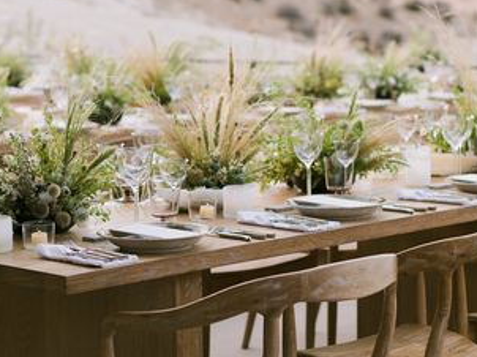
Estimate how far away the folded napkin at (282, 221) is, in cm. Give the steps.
Edge pixels: (238, 214), (331, 230)
Actual size ≈ 26.6 cm
Size in the image = √((331 - 238)² + (230 - 214)²) = 94 px
Focal length ≈ 1590 px
Depth = focal length × actual size / size in the image = 1590 × 26.6 / 94 = 449.9 cm
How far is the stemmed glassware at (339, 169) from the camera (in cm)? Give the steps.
Edge pixels: (344, 138), (335, 194)
Actual size ≈ 18.1 cm
Size in the image = √((344 - 335)² + (194 - 138)²) = 57 px
Depth = focal length × actual size / size in the image = 1590 × 18.1 / 57 = 504.9 cm
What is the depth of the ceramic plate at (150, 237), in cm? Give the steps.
Edge pixels: (108, 234), (202, 237)
Actual size ≈ 23.9 cm
Size in the image = √((202 - 108)² + (237 - 234)²) = 94 px
Depth = focal length × actual size / size in the image = 1590 × 23.9 / 94 = 404.3 cm
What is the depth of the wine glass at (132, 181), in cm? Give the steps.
Edge pixels: (138, 144), (134, 219)
Actual size ≈ 21.5 cm
Size in the image = √((138 - 134)² + (219 - 144)²) = 75 px
Depth = focal length × actual size / size in the image = 1590 × 21.5 / 75 = 455.8 cm
